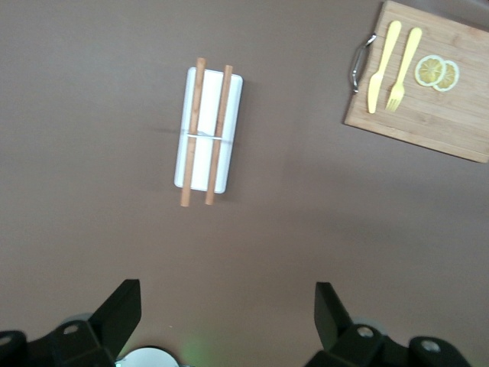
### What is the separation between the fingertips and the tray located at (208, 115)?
approximately 0.402 meters

